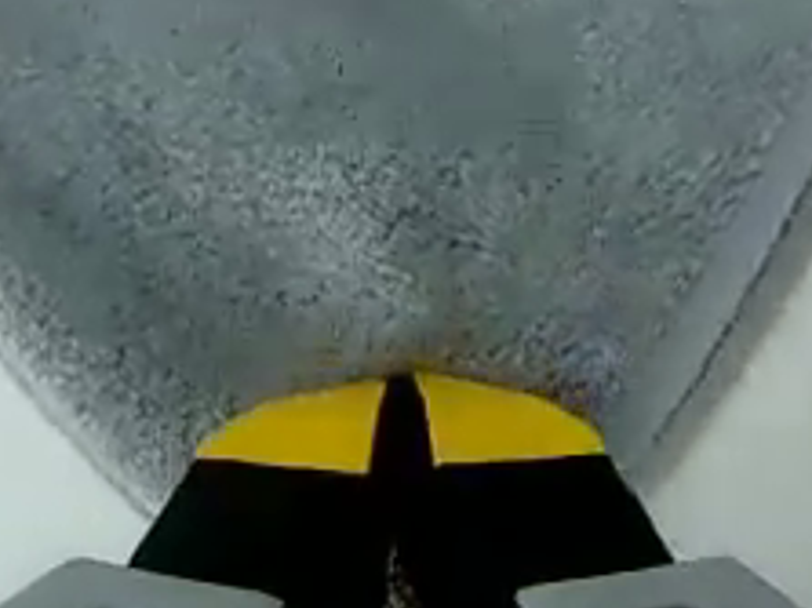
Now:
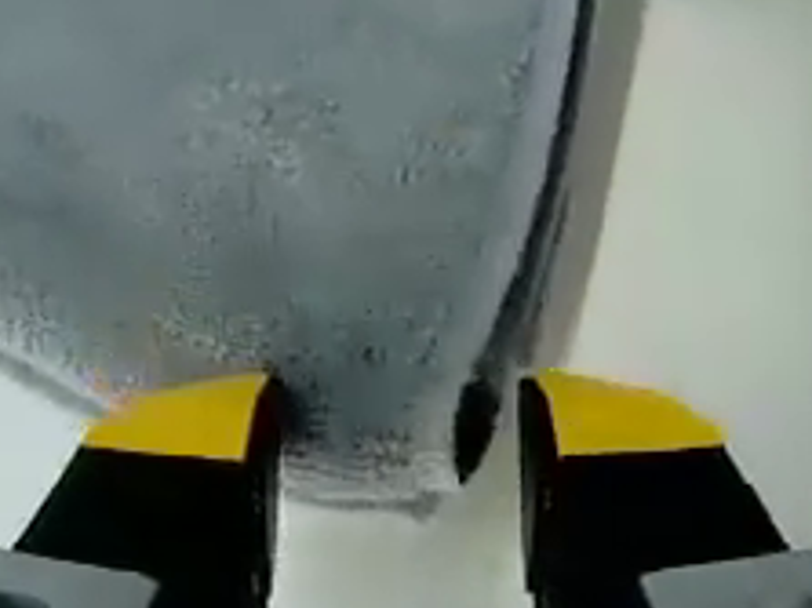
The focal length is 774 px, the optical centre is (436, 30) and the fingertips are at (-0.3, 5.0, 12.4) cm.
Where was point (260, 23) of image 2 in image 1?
[436, 49]
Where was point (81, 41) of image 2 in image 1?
[216, 0]
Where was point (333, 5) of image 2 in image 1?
[530, 59]
